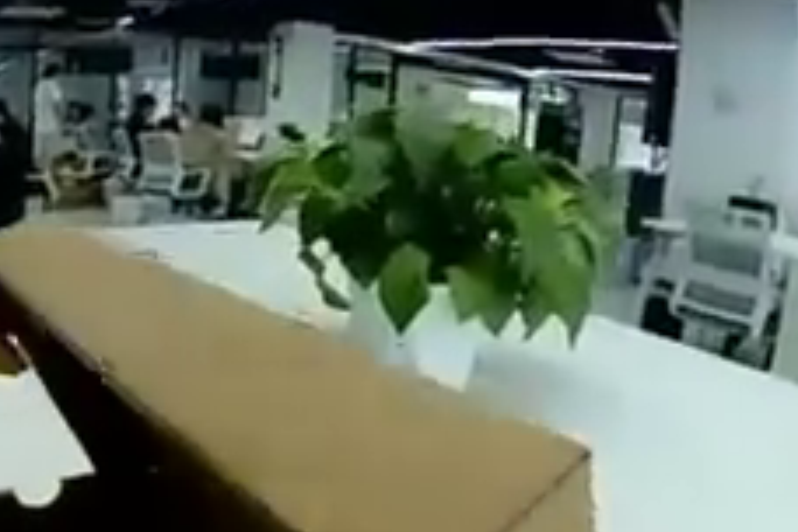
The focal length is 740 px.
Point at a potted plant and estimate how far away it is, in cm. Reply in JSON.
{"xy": [460, 232], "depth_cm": 67.0}
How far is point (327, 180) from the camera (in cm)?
71.2
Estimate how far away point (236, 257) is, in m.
1.45
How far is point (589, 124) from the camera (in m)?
5.54
